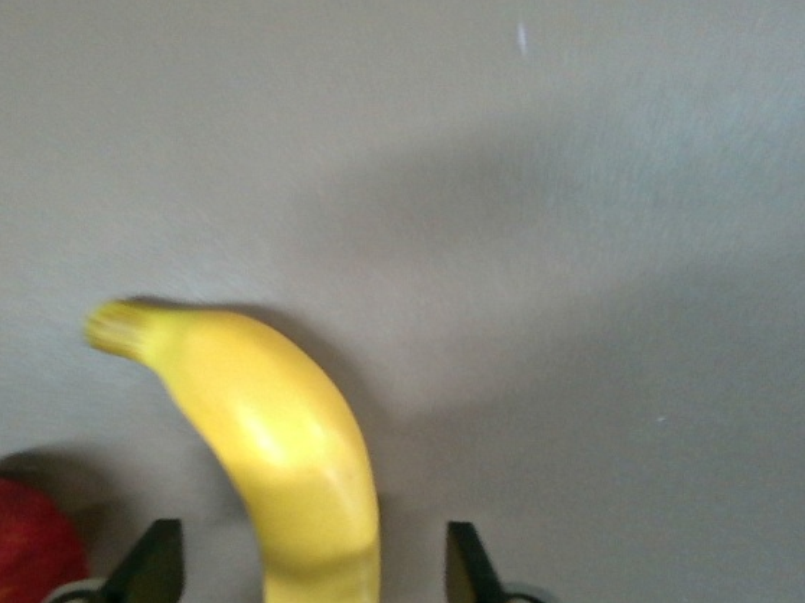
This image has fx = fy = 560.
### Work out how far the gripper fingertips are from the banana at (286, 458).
36 millimeters

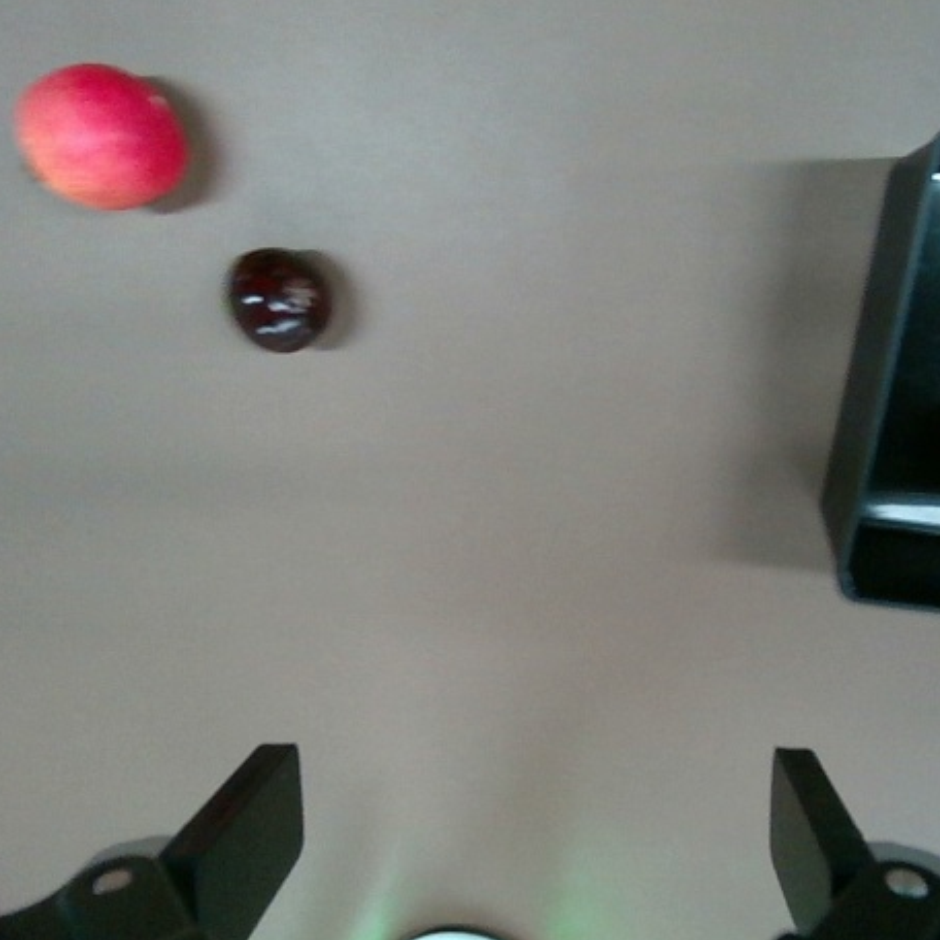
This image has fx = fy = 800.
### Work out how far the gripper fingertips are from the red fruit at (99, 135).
434 millimeters

